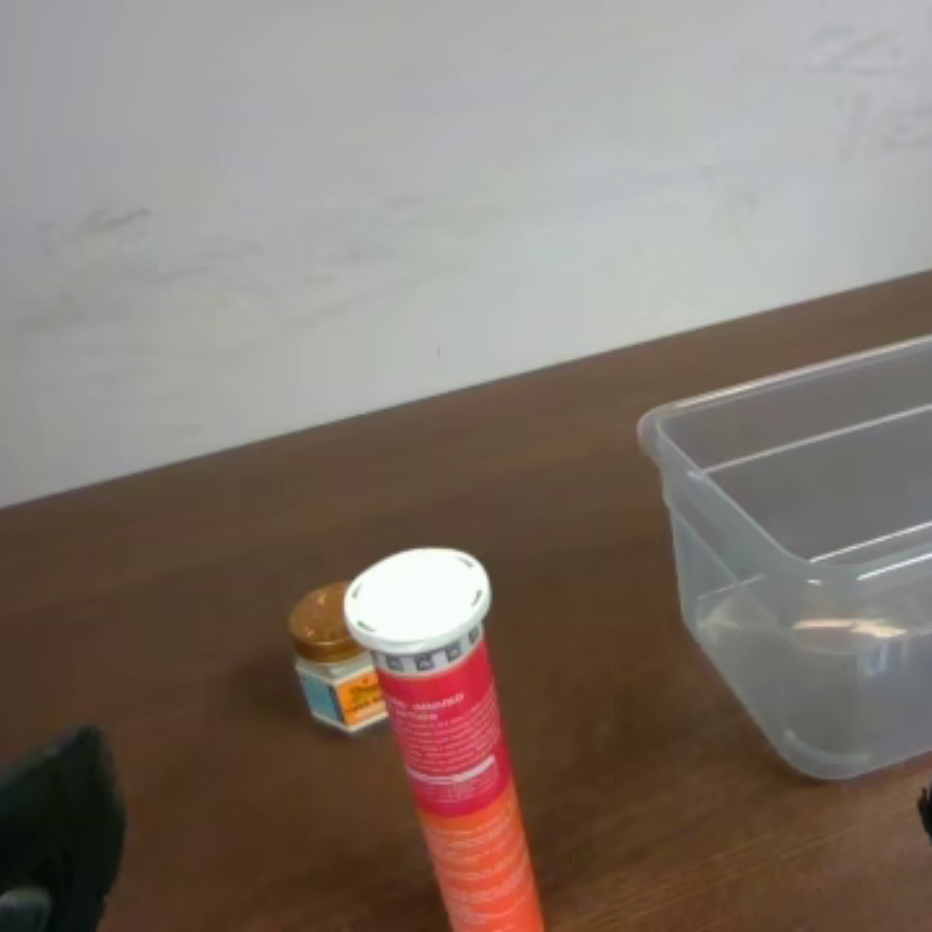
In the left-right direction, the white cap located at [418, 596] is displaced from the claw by 2.4 cm to the left.
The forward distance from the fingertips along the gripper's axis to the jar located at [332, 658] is 19.3 cm.
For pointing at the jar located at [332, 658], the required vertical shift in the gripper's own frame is down.
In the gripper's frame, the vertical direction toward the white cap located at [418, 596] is down.
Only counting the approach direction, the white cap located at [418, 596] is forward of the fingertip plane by 8.3 cm.
